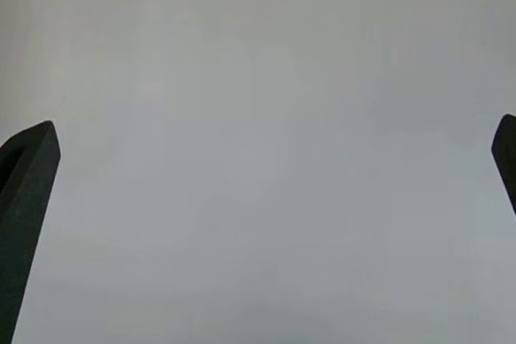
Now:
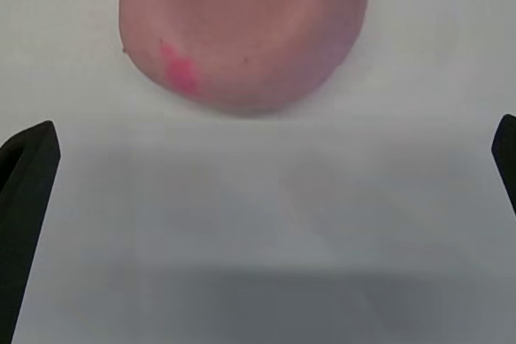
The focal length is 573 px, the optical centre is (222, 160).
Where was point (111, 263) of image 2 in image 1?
[101, 43]
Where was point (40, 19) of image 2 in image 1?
out of view
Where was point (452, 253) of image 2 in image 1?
[334, 52]
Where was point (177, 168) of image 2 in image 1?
out of view
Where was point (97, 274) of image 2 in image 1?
[91, 49]
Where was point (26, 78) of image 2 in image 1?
out of view
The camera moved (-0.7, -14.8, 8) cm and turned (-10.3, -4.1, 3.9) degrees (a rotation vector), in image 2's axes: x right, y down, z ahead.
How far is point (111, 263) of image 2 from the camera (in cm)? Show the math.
In image 1: (101, 43)
Lens distortion: small
Corrected for the turn = (101, 43) rotated by (10.3, 4.1, -3.9) degrees = (126, -60)
Shift in y = -60 - 263 = -323 px
Pixels from centre = -60 - 160 = -220 px
Depth = (focal length * move down - pixels from centre * move ahead) / shift = (573 * (-14.8) - (-220) * 8) / (-323) = (-8480.4 - (-1760)) / (-323) = -6720.4 / (-323) = 20.8 cm
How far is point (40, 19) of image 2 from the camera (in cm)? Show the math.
In image 1: out of view, so can't triangulate
Depth by eye ~ 20.2 cm
